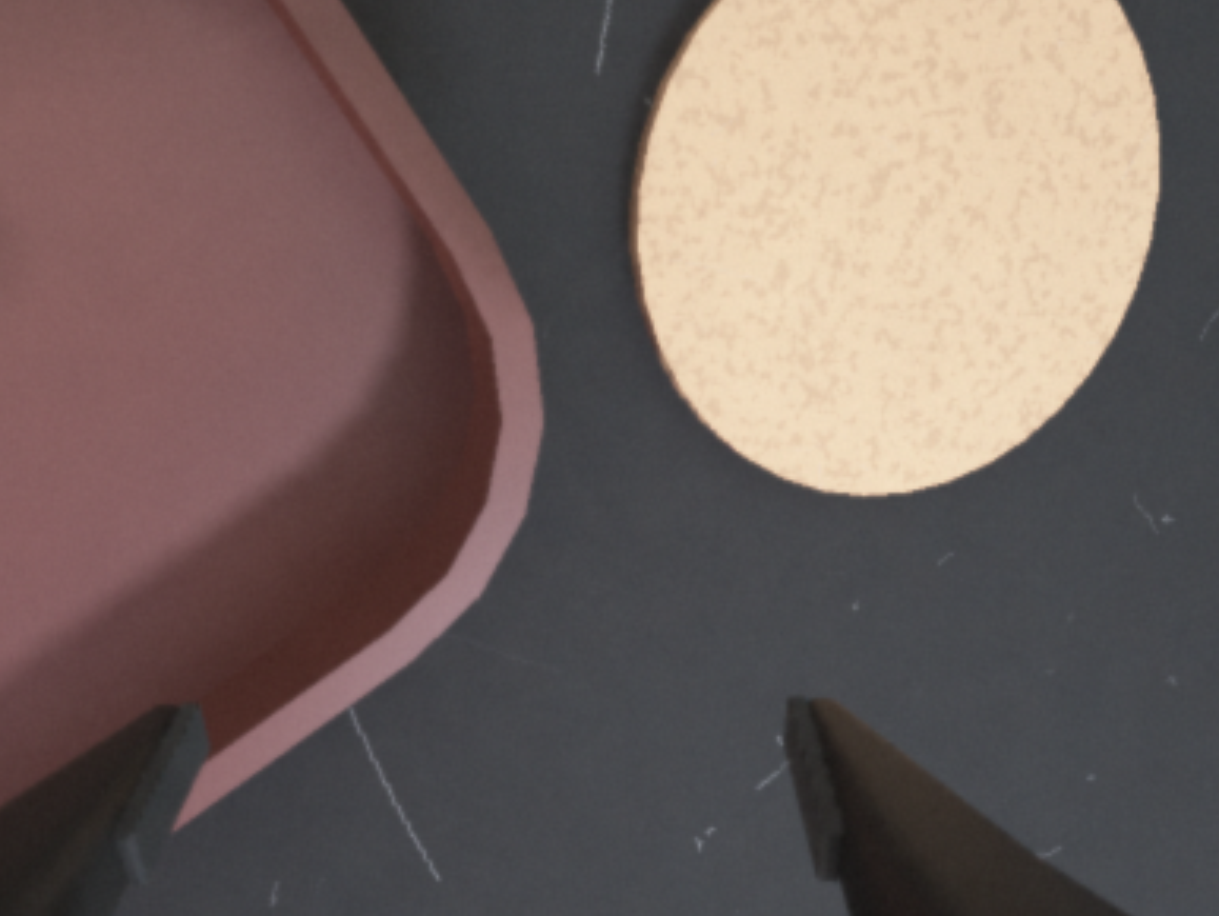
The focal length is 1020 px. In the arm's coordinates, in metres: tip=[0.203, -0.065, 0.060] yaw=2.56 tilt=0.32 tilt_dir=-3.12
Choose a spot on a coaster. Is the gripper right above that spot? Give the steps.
Coaster: pixel (895, 194)
Going straight down, the gripper lands at: (445, 584)
Offset right in the image ≈ 0.072 m
Offset up in the image ≈ 0.046 m
Image right, in the arm's axes = (cos(yaw), sin(yaw)) = (cos(2.56), sin(2.56)) = (-0.836, 0.549)
Image up, in the arm's axes = (-sin(yaw), cos(yaw)) = (-0.549, -0.836)
Move = offset right · image right + offset up · image up = 0.072 · (-0.836, 0.549) + 0.046 · (-0.549, -0.836) = (-0.085, 0.001) m
Target = tip + move = (0.203, -0.065) + (-0.085, 0.001) = (0.118, -0.064) m
Length of the move = √((-0.085)² + 0.001²) = 0.085 m
Lined up (within 0.02 m)? 0.085 ≥ 0.02, so no
